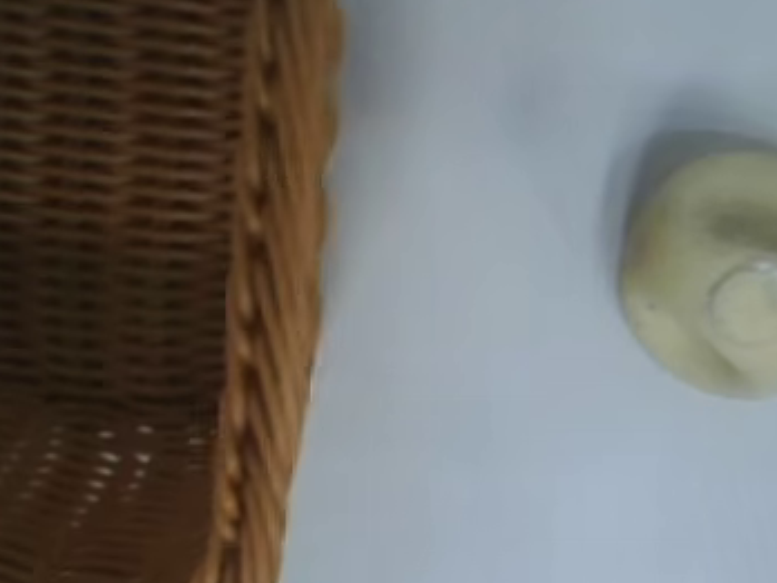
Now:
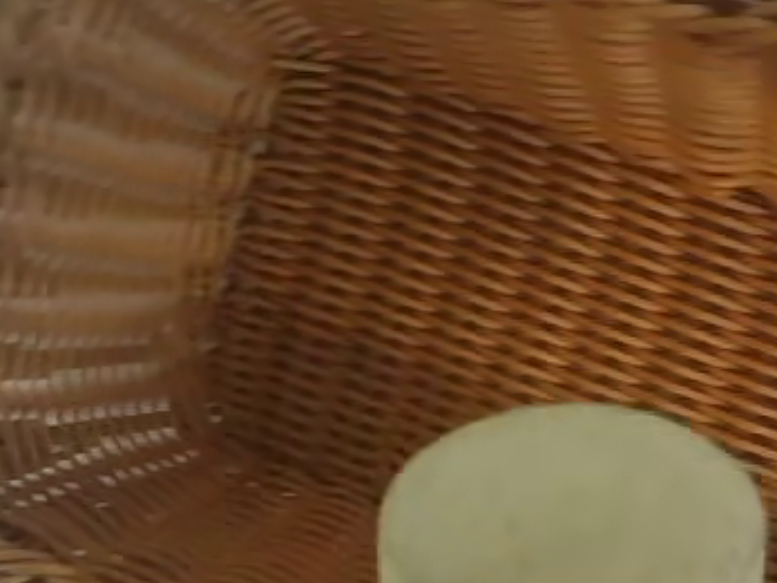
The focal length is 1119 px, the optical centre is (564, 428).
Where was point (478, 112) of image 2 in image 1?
out of view
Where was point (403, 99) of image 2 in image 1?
out of view
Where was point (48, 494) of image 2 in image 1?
out of view
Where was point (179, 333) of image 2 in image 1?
out of view
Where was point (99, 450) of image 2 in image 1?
out of view
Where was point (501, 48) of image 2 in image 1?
out of view
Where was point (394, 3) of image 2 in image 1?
out of view
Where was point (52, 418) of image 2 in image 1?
out of view
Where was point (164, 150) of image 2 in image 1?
out of view
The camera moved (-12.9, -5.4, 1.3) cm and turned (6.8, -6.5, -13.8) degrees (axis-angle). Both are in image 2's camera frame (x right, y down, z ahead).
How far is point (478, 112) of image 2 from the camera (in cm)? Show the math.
Match in image 1: out of view, so can't triangulate
Depth ≈ 32.0 cm
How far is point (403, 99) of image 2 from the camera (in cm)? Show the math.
Match in image 1: out of view, so can't triangulate
Depth ≈ 32.4 cm
